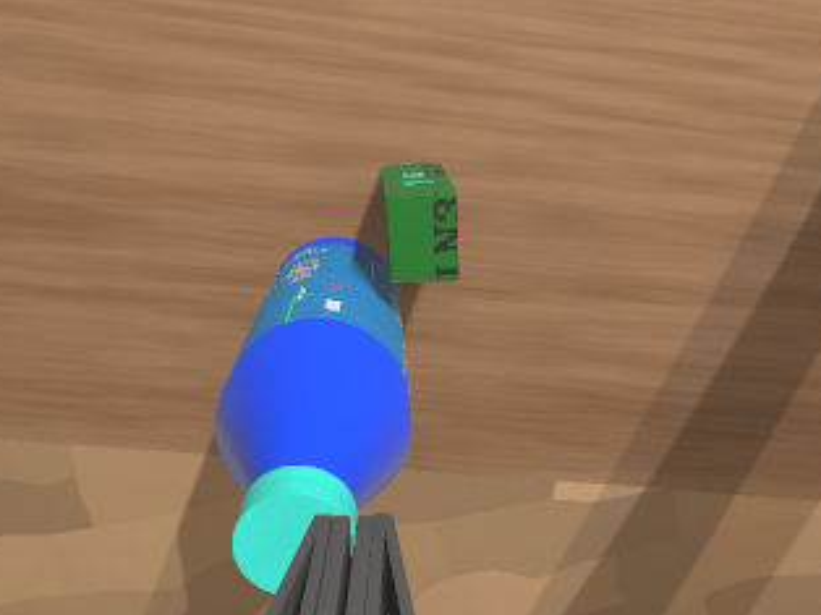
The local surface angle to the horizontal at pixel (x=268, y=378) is 65°.
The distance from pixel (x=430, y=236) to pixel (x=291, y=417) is 10 centimeters.
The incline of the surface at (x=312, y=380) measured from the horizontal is 65°.
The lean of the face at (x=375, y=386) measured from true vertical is 24°.
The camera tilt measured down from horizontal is 71°.
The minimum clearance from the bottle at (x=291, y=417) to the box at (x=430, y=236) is 1 centimeter.
